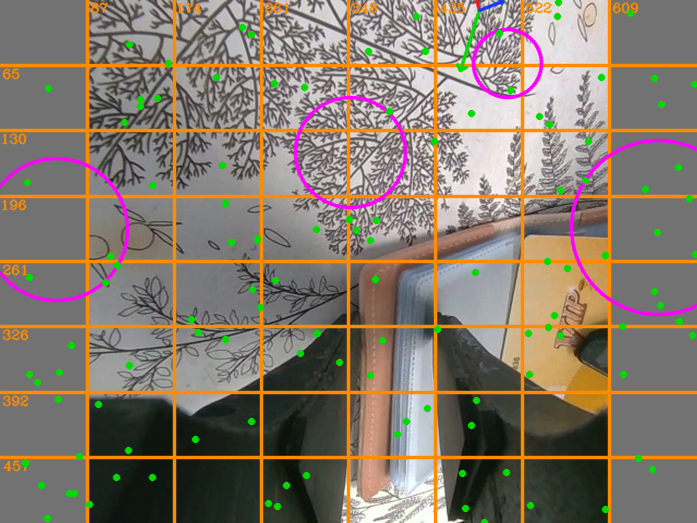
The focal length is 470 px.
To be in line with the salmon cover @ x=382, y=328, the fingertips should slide 0.5 cm to the left.
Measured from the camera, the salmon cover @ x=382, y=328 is 15.2 cm away.
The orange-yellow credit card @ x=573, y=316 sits 8.4 cm from the gripper's fingertips.
